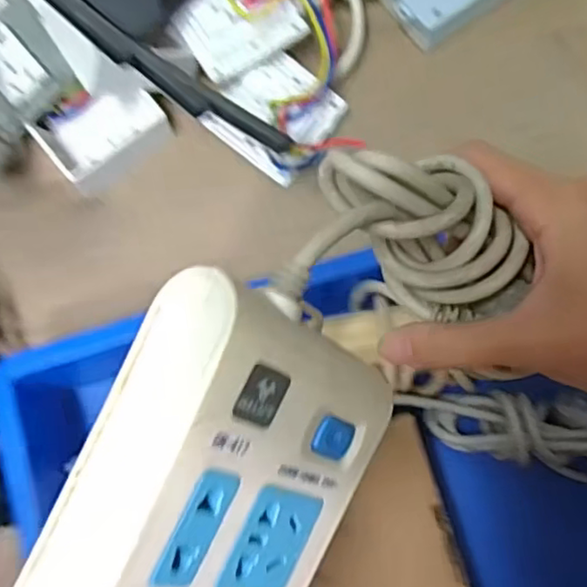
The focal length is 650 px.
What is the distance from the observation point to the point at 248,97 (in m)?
0.50

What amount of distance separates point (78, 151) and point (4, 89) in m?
0.06

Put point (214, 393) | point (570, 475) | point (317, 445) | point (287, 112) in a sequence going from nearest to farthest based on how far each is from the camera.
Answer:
point (214, 393) → point (317, 445) → point (570, 475) → point (287, 112)

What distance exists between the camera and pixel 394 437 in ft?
1.29

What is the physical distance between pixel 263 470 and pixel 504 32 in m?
0.49

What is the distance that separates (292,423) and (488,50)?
0.47 metres

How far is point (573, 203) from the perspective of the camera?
22.6 centimetres

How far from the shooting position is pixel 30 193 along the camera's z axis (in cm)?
51.7

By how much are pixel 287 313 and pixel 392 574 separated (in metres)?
0.25

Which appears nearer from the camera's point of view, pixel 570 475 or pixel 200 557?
pixel 200 557

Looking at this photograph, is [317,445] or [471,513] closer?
[317,445]

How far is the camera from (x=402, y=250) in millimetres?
262

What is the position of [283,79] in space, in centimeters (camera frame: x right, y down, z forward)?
(-0.5, -15.9, 50.5)

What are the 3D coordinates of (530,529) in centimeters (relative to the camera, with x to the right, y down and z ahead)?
(16.8, 16.7, 43.0)

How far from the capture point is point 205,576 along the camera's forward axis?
178mm

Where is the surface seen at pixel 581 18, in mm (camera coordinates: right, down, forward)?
(242, -226, 538)

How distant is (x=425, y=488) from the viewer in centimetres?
38.5

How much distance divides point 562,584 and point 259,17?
17.83 inches

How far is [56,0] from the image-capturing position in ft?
1.41

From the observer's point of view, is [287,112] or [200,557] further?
[287,112]

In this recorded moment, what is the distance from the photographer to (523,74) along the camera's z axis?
0.54m

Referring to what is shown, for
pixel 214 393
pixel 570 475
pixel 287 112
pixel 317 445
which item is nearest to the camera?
pixel 214 393

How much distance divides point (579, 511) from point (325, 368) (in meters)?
0.32
